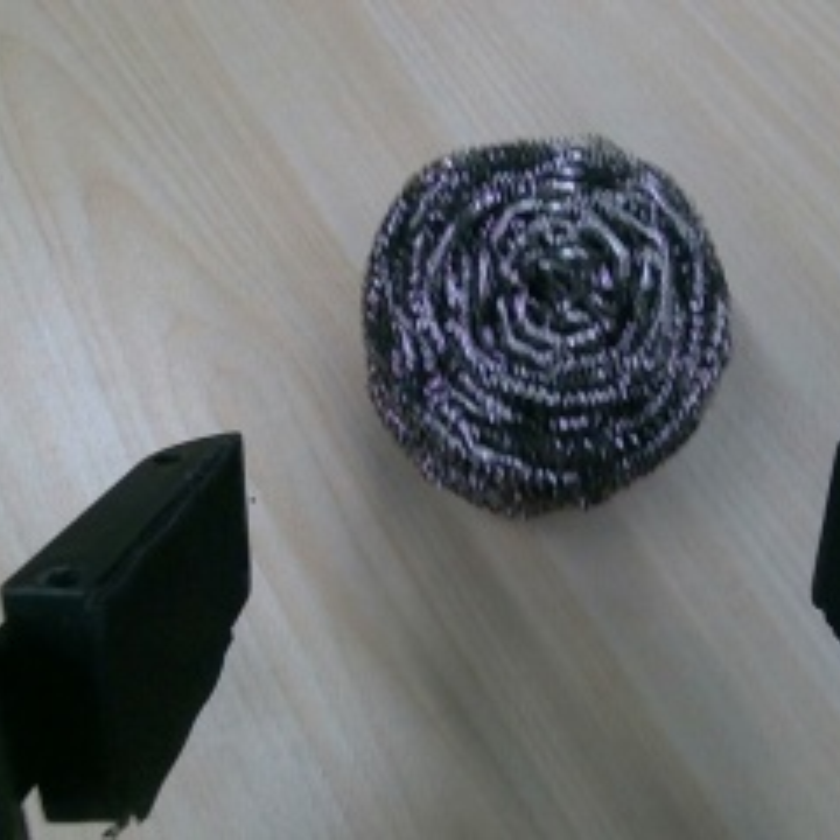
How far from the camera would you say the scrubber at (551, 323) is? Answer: About 0.112 m from the camera.
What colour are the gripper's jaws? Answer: The gripper's jaws are black.
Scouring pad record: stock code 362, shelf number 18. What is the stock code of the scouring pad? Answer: The scouring pad's stock code is 362.
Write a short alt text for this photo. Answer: A coiled metal scouring pad sits on a wood-grain surface between two gripper jaws.
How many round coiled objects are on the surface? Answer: Just one
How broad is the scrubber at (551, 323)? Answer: roughly 0.057 m
